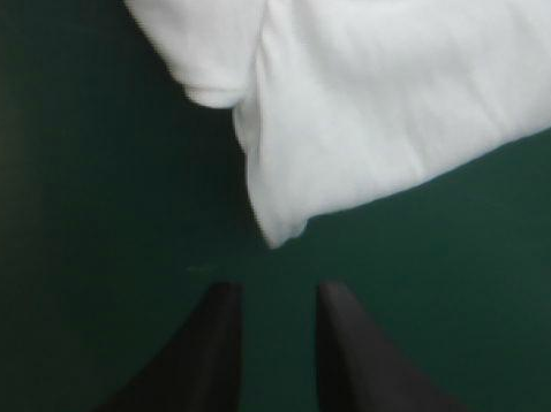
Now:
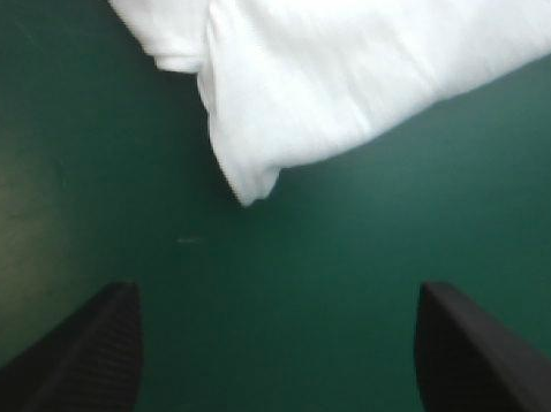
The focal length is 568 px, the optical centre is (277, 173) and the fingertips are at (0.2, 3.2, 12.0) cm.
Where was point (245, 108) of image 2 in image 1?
[293, 155]
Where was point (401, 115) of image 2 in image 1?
[460, 160]
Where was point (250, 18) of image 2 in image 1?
[306, 47]
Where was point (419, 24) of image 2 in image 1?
[498, 62]
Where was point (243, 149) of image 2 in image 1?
[286, 200]
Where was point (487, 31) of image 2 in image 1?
out of view
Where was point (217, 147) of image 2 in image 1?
[255, 198]
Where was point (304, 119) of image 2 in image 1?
[354, 162]
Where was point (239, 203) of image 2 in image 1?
[267, 245]
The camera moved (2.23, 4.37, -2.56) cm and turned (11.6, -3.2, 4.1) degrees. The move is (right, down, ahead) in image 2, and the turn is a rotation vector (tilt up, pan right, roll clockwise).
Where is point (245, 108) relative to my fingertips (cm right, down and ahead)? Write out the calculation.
In image 1: (293, 155)
Lens distortion: small
Without the rotation = (293, 155) rotated by (-11.6, 3.2, -4.1) degrees = (328, 269)
Disparity in y = 269 - 108 = 161 px
Pixels from centre = 269 - 173 = 96 px
Depth = (focal length * move down - pixels from centre * move ahead) / disparity = (568 * 4.37 - 96 * (-2.56)) / 161 = (2482.16 - (-245.76)) / 161 = 2727.92 / 161 = 16.9 cm
Right of the camera = (x - centre x) * depth / focal length = (245 - 277) * 16.9 / 568 = -1.0 cm
Down from the camera = (y - centre y) * depth / focal length = (108 - 173) * 16.9 / 568 = -1.9 cm
From the fingertips = (right, down, depth) - fingertips = (-1.0, -1.9, 16.9) - (0.2, 3.2, 12.0) = (-1.2, -5.1, 4.9) cm
Between the fingers? no
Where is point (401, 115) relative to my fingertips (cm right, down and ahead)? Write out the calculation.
In image 1: (460, 160)
Lens distortion: small
Without the rotation = (460, 160) rotated by (-11.6, 3.2, -4.1) degrees = (501, 262)
Disparity in y = 262 - 115 = 147 px
Pixels from centre = 262 - 173 = 89 px
Depth = (focal length * move down - pixels from centre * move ahead) / disparity = (568 * 4.37 - 89 * (-2.56)) / 147 = (2482.16 - (-227.84)) / 147 = 2710 / 147 = 18.4 cm
Right of the camera = (x - centre x) * depth / focal length = (401 - 277) * 18.4 / 568 = 4.0 cm
Down from the camera = (y - centre y) * depth / focal length = (115 - 173) * 18.4 / 568 = -1.9 cm
From the fingertips = (right, down, depth) - fingertips = (4.0, -1.9, 18.4) - (0.2, 3.2, 12.0) = (3.8, -5.1, 6.4) cm
Between the fingers? no
